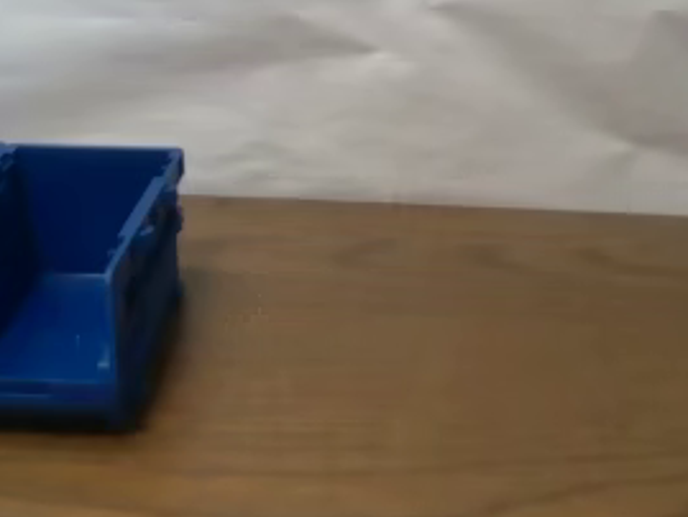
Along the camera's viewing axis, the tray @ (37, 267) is 457mm out.
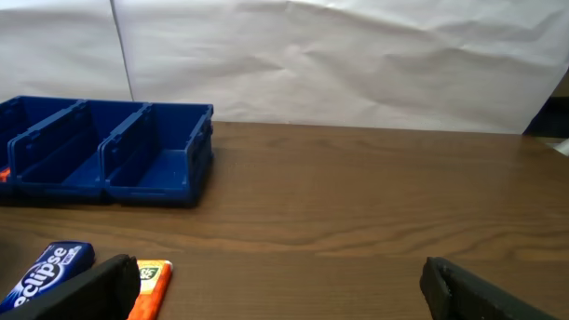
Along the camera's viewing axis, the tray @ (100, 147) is 319mm out.
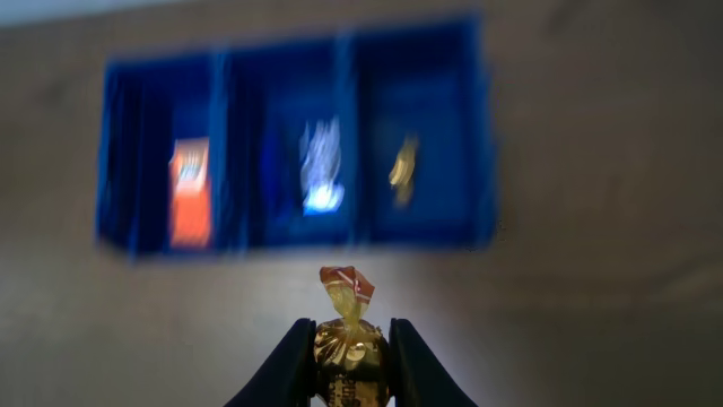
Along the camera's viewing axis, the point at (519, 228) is 285mm out.
